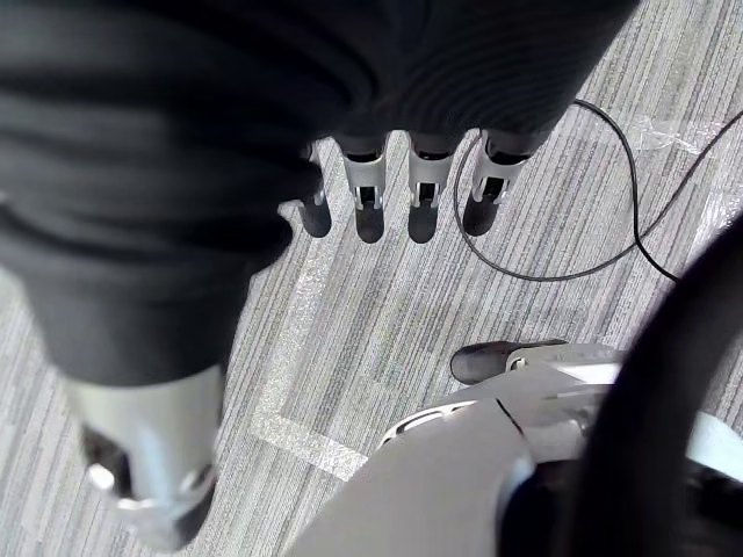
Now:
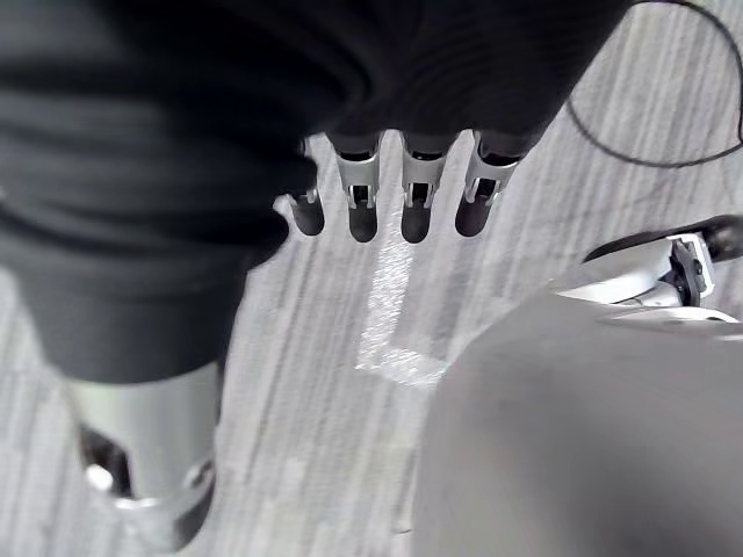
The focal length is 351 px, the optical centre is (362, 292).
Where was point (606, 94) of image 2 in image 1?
hidden
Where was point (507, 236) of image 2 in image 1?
[391, 319]
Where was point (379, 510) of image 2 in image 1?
out of view
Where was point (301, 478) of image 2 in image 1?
hidden
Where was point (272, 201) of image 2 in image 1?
on the gripper
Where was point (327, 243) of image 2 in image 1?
hidden
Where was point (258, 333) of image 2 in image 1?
hidden
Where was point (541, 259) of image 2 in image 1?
[418, 345]
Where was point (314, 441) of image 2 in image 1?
hidden
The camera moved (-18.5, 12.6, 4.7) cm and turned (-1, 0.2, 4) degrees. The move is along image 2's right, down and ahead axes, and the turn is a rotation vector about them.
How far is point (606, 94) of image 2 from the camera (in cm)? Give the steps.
In image 1: hidden, so can't triangulate
Depth ≈ 54.0 cm
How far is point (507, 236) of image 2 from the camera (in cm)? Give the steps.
In image 1: (391, 319)
Lens distortion: small
With the camera's turn undone = (391, 319) rotated by (1, -0.2, -4) degrees = (391, 311)
Disparity in x = 391 - 507 = -116 px
Pixels from centre = 391 - 362 = 29 px
Depth = (focal length · move right - pixels from centre · move ahead) / disparity = (351 · (-18.5) - 29 · 4.7) / (-116) = (-6493.5 - 136.3) / (-116) = -6629.8 / (-116) = 57.2 cm
